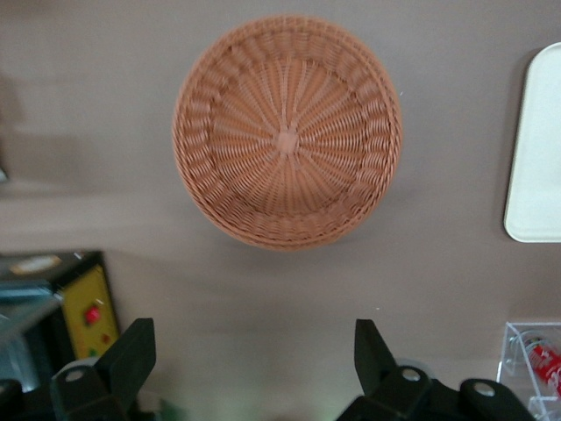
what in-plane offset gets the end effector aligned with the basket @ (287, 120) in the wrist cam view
2.0 cm right / 12.9 cm up
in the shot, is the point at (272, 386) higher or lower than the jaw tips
lower
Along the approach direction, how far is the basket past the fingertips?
32.9 cm
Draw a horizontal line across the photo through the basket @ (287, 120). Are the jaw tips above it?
no
